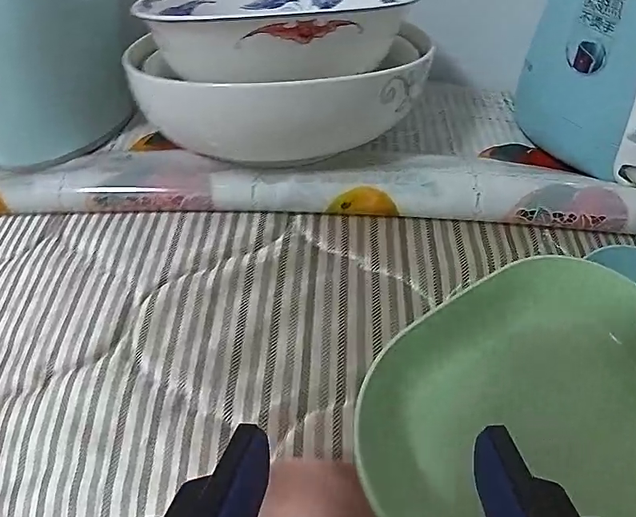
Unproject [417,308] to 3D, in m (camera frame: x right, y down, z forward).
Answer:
(0.048, 0.024, 0.236)

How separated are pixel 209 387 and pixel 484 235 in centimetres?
17.2

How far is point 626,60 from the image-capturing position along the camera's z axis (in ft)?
0.80

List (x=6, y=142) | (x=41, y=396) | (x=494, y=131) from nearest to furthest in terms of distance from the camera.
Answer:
(x=41, y=396), (x=6, y=142), (x=494, y=131)

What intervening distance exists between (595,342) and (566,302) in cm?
2.0

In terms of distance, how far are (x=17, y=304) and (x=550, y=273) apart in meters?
0.27

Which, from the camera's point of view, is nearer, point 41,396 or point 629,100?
point 41,396

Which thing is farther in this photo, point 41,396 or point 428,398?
point 41,396

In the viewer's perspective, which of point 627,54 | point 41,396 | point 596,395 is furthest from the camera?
point 627,54

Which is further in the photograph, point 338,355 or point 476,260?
point 476,260

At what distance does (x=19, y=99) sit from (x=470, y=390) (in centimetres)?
32.5

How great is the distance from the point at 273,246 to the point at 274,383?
0.08 metres

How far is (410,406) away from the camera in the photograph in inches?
6.10

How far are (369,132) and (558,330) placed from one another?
0.492 ft

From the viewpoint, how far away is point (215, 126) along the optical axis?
244mm

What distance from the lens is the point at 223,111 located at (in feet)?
0.77

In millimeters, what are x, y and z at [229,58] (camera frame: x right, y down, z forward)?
(-47, -102, 234)

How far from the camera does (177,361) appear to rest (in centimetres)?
21.6

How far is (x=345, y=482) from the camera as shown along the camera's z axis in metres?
0.16

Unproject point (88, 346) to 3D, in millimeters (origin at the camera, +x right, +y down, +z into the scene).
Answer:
(-114, 40, 221)

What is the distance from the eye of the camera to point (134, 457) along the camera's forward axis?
184mm

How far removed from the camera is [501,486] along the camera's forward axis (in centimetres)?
8.9

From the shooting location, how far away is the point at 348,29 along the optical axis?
23.1 centimetres
